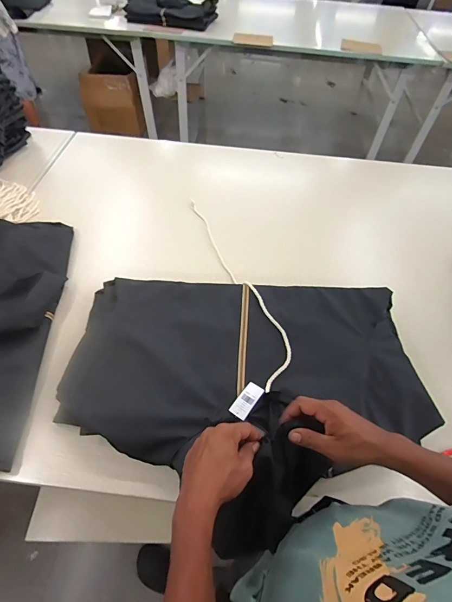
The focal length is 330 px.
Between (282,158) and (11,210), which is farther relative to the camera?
(282,158)

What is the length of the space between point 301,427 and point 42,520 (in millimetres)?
735

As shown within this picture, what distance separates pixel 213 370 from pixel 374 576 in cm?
43.5

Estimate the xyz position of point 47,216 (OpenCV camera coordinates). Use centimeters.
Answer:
(-52.8, -25.1, 97.2)

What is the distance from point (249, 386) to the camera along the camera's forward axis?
0.638m

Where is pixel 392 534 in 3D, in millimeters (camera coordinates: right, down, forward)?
(148, 208, 293)

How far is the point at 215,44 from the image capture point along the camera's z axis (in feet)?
6.959

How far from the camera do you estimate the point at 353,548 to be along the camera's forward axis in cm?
28.9

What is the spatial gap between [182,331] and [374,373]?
0.398m

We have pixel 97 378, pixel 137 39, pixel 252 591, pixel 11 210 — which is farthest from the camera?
pixel 137 39

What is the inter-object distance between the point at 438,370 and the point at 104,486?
744 millimetres

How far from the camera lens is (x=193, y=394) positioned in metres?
0.611

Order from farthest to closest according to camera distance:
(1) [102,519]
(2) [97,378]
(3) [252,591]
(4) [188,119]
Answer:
(4) [188,119], (1) [102,519], (2) [97,378], (3) [252,591]

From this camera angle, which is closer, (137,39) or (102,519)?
(102,519)

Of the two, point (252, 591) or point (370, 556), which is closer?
point (370, 556)

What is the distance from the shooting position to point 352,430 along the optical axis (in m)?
0.413

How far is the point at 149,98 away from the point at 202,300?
230.5 cm

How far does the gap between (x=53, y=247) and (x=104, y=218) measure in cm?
21.4

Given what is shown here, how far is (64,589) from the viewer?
104.8cm

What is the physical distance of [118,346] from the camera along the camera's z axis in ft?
2.079

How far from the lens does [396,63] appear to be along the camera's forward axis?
2094 mm

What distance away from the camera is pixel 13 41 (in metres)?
1.984

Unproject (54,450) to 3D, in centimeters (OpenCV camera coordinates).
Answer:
(-31.7, 27.7, 60.8)
